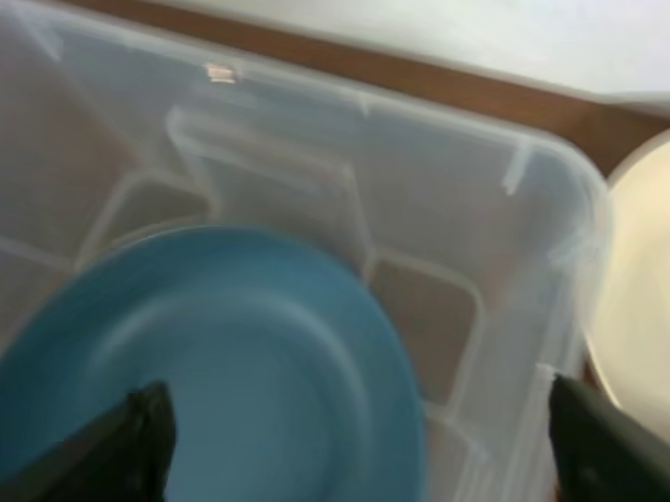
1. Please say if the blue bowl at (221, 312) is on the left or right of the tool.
left
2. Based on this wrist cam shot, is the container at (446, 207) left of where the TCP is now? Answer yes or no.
no
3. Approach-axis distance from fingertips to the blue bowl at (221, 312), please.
about 5.7 inches
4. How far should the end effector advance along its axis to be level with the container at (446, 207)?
about 4.9 inches
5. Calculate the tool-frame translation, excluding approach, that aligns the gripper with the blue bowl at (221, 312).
left: 2.7 inches, down: 3.0 inches
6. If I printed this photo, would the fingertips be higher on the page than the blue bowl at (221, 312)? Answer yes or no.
no
